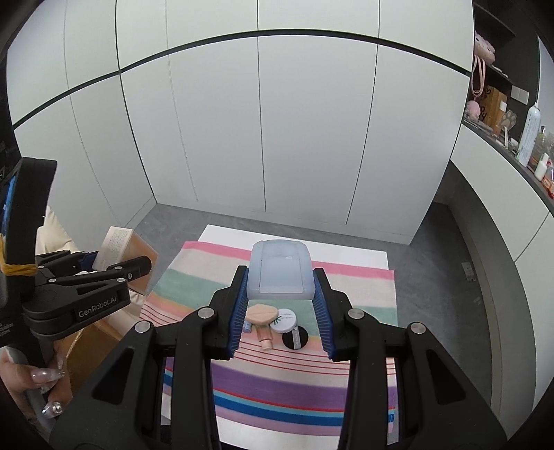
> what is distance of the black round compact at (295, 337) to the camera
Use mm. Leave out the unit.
379
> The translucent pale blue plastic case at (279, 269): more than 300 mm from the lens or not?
nope
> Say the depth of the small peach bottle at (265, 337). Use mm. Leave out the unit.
378
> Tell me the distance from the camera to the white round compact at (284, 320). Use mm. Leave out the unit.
401
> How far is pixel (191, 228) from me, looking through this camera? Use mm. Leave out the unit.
1275
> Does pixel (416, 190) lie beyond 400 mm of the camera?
yep
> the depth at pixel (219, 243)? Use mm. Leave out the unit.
587
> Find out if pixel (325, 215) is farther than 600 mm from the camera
yep
